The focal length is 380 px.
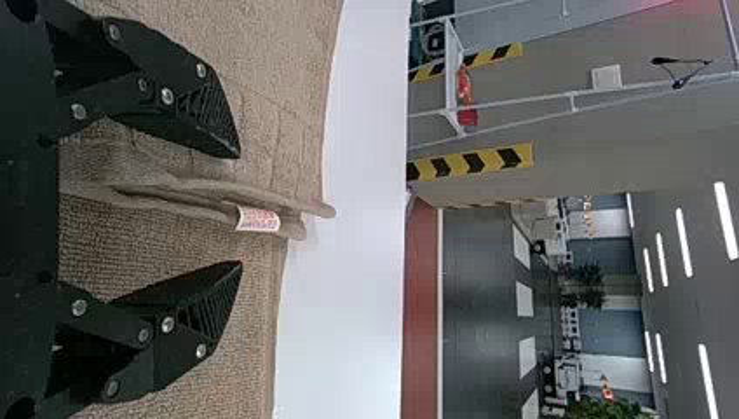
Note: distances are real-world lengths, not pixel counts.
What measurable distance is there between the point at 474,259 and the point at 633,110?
8.237 feet

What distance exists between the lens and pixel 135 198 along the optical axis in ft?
0.542

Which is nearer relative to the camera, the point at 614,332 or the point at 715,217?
the point at 715,217

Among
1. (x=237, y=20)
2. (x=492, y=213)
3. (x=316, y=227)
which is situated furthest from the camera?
(x=492, y=213)

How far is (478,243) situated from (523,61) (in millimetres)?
2461

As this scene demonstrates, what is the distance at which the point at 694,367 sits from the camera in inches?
280.65

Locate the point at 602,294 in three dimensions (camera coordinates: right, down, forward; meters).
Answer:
(7.978, 3.028, 13.203)

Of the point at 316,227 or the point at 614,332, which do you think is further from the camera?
the point at 614,332

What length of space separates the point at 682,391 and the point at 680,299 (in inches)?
88.91

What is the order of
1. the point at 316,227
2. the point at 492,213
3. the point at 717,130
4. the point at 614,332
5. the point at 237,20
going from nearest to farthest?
the point at 237,20
the point at 316,227
the point at 717,130
the point at 492,213
the point at 614,332

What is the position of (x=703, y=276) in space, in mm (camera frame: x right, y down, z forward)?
(5350, 1120, 6114)

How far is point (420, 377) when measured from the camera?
2.558 meters

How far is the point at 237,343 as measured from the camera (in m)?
0.209

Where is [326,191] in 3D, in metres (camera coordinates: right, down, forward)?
(-0.040, -0.014, 0.313)

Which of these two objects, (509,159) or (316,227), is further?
(509,159)

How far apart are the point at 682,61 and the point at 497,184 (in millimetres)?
1025

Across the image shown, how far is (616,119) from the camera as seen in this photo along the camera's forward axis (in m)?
1.759

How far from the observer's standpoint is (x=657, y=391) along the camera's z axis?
10515 millimetres

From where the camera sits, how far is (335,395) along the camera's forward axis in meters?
0.299

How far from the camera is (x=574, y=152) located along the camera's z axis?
1.848m

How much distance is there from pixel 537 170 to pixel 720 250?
17.057 feet

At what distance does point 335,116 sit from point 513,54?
82.75 inches

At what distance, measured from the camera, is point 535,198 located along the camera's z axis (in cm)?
253.5
